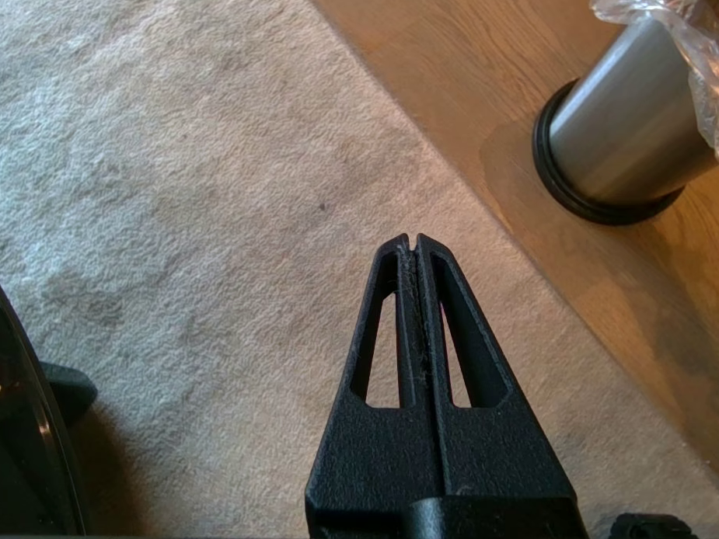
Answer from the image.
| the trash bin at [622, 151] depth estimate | 59.7 cm |
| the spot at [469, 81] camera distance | 77.8 cm |
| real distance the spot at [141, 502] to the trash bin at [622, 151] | 74.0 cm |
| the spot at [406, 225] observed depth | 71.4 cm |
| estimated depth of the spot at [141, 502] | 64.9 cm |
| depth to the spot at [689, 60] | 42.7 cm |
